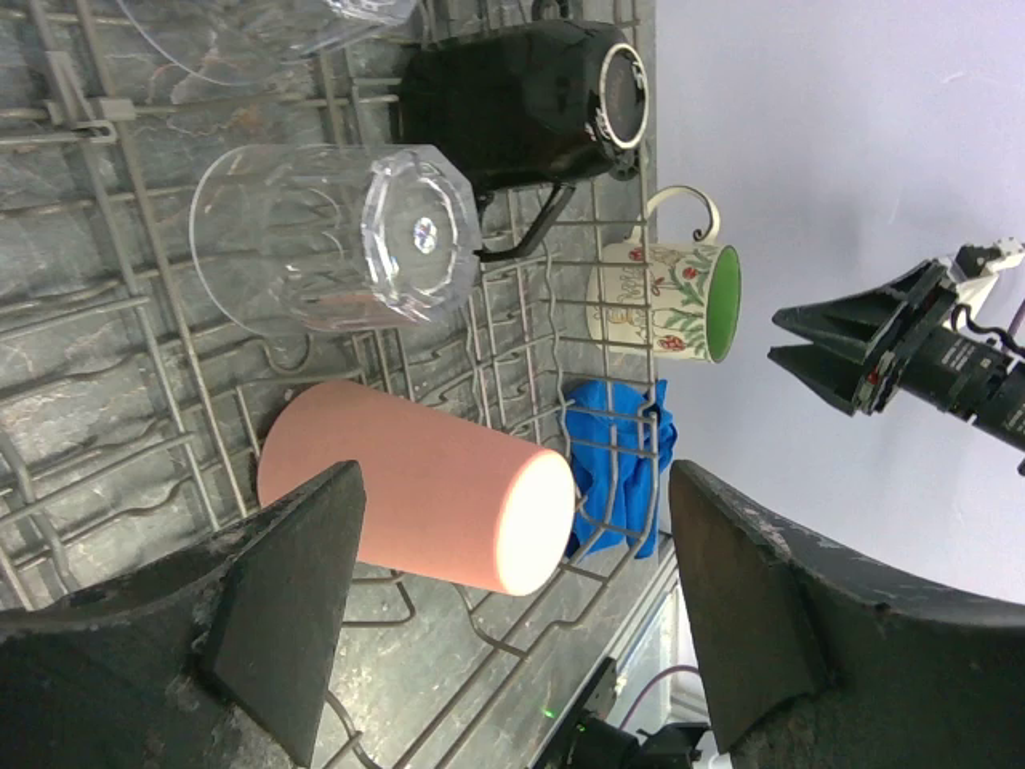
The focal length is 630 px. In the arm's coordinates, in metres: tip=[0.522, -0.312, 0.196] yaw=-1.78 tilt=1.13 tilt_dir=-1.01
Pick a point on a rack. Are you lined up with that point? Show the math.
Rack: pixel (140, 401)
Spot straight below the gripper: (136, 387)
Error right in the picture ≈ 0.001 m
Error up in the picture ≈ -0.006 m
Picture right, in the arm's axes = (cos(yaw), sin(yaw)) = (cos(-1.78), sin(-1.78)) = (-0.208, -0.978)
Picture up, in the arm's axes = (-sin(yaw), cos(yaw)) = (0.978, -0.208)
Move = error right · picture right + error up · picture up = 0.001 · (-0.208, -0.978) + (-0.006) · (0.978, -0.208) = (-0.006, 0.000) m
Goal = tip + move = (0.522, -0.312) + (-0.006, 0.000) = (0.516, -0.312) m
Distance to move = √((-0.006)² + 0.000²) = 0.006 m
Lined up (within 0.02 m)? 0.006 < 0.02, so yes
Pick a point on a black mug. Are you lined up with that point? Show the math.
Black mug: pixel (538, 103)
Spot straight below the gripper: (136, 387)
Error right in the picture ≈ 0.146 m
Error up in the picture ≈ 0.120 m
Picture right, in the arm's axes = (cos(yaw), sin(yaw)) = (cos(-1.78), sin(-1.78)) = (-0.208, -0.978)
Picture up, in the arm's axes = (-sin(yaw), cos(yaw)) = (0.978, -0.208)
Move = error right · picture right + error up · picture up = 0.146 · (-0.208, -0.978) + 0.120 · (0.978, -0.208) = (0.087, -0.168) m
Goal = tip + move = (0.522, -0.312) + (0.087, -0.168) = (0.609, -0.480) m
Distance to move = √(0.087² + (-0.168)²) = 0.189 m
Lined up (within 0.02 m)? 0.189 ≥ 0.02, so no
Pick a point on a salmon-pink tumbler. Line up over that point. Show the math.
Salmon-pink tumbler: pixel (471, 503)
Spot straight below the gripper: (136, 387)
Error right in the picture ≈ 0.059 m
Error up in the picture ≈ -0.043 m
Picture right, in the arm's axes = (cos(yaw), sin(yaw)) = (cos(-1.78), sin(-1.78)) = (-0.208, -0.978)
Picture up, in the arm's axes = (-sin(yaw), cos(yaw)) = (0.978, -0.208)
Move = error right · picture right + error up · picture up = 0.059 · (-0.208, -0.978) + (-0.043) · (0.978, -0.208) = (-0.054, -0.049) m
Goal = tip + move = (0.522, -0.312) + (-0.054, -0.049) = (0.468, -0.361) m
Distance to move = √((-0.054)² + (-0.049)²) = 0.073 m
Lined up before moving (within 0.02 m)? 0.073 ≥ 0.02, so no
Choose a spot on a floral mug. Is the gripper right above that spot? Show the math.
Floral mug: pixel (692, 297)
Spot straight below the gripper: (136, 387)
Error right in the picture ≈ 0.387 m
Error up in the picture ≈ 0.017 m
Picture right, in the arm's axes = (cos(yaw), sin(yaw)) = (cos(-1.78), sin(-1.78)) = (-0.208, -0.978)
Picture up, in the arm's axes = (-sin(yaw), cos(yaw)) = (0.978, -0.208)
Move = error right · picture right + error up · picture up = 0.387 · (-0.208, -0.978) + 0.017 · (0.978, -0.208) = (-0.064, -0.382) m
Goal = tip + move = (0.522, -0.312) + (-0.064, -0.382) = (0.458, -0.694) m
Distance to move = √((-0.064)² + (-0.382)²) = 0.387 m
Lined up (within 0.02 m)? 0.387 ≥ 0.02, so no
